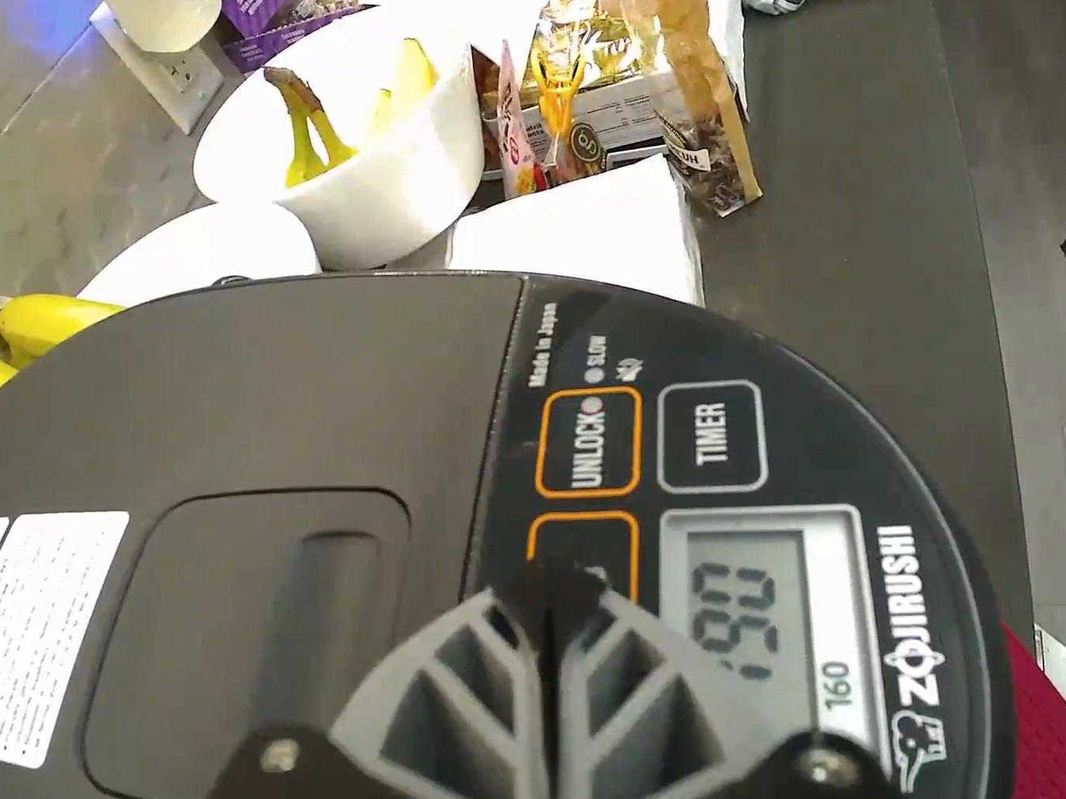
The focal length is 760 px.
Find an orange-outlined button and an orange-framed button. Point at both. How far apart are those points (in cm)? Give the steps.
Orange-outlined button: pixel (605, 398), depth ~ 13.8 cm
Orange-framed button: pixel (598, 539), depth ~ 12.2 cm
Offset in the image plane ~ 2.3 cm
Depth offset = 13.8 - 12.2 = 1.6 cm
Total distance = sqrt(offset in the image plane**2 + depth offset**2) = sqrt(2.3**2 + 1.6**2) = 2.8 cm
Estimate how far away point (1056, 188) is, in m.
1.527
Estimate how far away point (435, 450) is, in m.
0.139
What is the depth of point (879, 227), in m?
0.554
